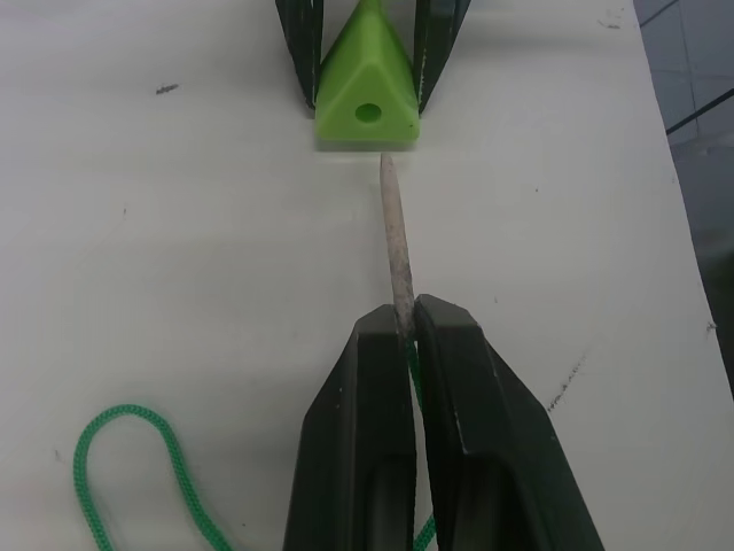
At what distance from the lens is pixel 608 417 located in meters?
0.113

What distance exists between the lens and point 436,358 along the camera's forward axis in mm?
74

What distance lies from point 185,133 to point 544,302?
0.120 meters

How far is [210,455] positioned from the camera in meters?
0.109

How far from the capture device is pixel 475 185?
5.37 inches

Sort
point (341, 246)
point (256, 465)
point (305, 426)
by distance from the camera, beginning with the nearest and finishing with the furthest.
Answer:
point (305, 426), point (256, 465), point (341, 246)

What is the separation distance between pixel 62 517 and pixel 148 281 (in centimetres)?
5.9

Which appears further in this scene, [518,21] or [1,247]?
[518,21]

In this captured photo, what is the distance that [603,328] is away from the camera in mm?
121

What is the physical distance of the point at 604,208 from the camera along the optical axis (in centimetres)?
13.4

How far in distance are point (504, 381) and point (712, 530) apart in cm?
8.0

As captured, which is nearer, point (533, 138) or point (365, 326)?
point (365, 326)

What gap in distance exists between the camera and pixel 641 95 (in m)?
0.150

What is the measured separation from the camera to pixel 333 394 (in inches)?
2.82

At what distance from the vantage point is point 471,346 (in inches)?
2.99

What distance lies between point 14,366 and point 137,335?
32 millimetres

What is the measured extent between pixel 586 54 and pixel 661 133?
3.8 centimetres

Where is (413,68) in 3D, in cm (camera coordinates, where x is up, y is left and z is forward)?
(6.3, -1.4, 13.8)

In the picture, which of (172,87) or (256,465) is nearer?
(256,465)

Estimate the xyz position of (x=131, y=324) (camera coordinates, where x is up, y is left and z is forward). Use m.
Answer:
(-0.014, 0.064, 0.120)

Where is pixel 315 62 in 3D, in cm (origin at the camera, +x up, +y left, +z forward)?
(6.2, 1.5, 13.2)

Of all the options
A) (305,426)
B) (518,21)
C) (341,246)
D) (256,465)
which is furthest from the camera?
(518,21)

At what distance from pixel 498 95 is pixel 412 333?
0.094 meters
